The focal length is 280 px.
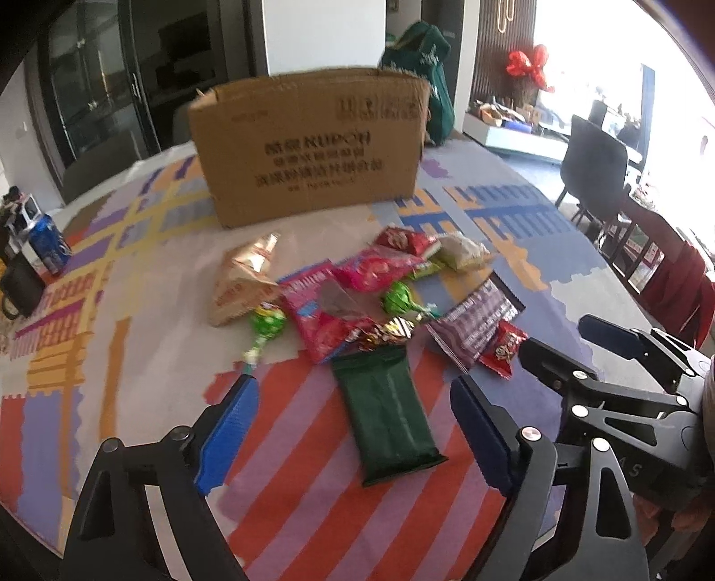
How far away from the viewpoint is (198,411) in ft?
0.536

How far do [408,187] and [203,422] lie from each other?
30.1cm

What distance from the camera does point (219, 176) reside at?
22.4 cm

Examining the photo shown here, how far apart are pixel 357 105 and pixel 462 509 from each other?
322 millimetres

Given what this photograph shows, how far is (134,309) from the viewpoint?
0.217 meters

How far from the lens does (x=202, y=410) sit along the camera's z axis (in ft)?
0.539

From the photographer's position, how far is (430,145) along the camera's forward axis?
42.3cm

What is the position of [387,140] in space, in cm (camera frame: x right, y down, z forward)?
(3.3, -16.2, 23.7)

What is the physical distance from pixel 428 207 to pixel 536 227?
150 mm

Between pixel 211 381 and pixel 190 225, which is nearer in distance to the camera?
pixel 211 381

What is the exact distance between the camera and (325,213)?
29.3cm

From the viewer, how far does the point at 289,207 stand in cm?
27.9

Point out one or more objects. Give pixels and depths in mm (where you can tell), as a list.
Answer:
- blue can (47, 241)
- black mug (20, 285)
- open cardboard box (308, 143): 223 mm
- tan packet (243, 277): 195 mm
- dark green packet (386, 414): 158 mm
- pink packet (319, 313): 197 mm

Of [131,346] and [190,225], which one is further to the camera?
[190,225]

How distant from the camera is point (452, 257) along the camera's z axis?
225 mm

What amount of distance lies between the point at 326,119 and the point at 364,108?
37 millimetres

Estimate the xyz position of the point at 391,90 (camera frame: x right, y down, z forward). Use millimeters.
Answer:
(34, -194, 192)

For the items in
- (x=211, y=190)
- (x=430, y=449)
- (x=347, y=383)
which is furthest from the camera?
(x=211, y=190)
